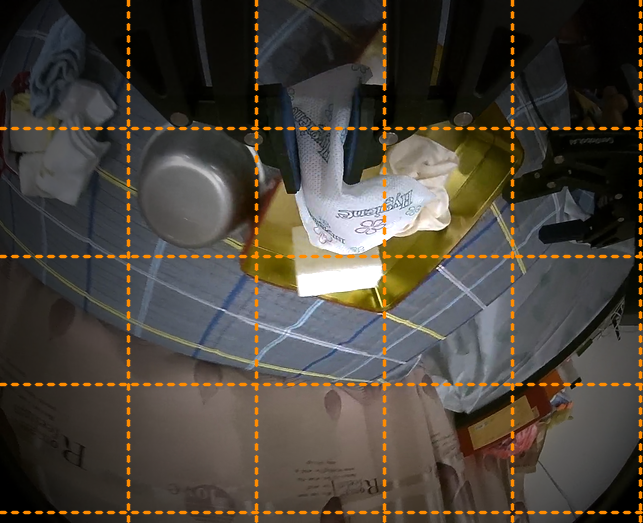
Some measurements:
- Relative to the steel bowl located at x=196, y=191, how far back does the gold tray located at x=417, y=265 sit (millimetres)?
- By about 93mm.
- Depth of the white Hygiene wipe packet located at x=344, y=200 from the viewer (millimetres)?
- The depth is 108mm.
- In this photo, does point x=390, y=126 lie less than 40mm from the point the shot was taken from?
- No.
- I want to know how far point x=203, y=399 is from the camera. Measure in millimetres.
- 311mm.
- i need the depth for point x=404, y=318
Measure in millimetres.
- The camera is 380mm from point x=404, y=318.
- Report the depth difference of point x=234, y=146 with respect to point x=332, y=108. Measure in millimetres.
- 90mm farther.
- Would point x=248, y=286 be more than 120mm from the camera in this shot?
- Yes.
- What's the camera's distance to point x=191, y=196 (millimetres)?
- Looks like 165mm.
